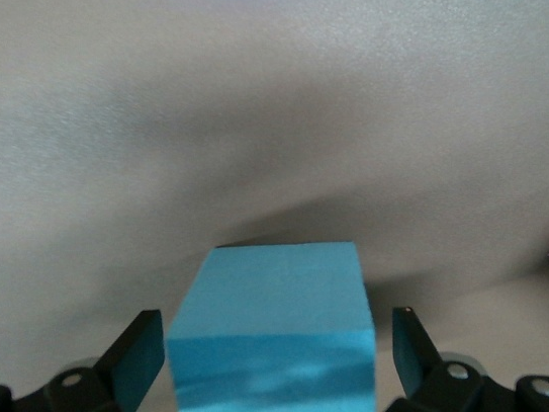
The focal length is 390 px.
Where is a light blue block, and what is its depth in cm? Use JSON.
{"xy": [272, 333], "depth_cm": 10.9}
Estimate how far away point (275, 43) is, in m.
0.144
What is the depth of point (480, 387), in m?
0.098
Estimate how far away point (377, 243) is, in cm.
16.4
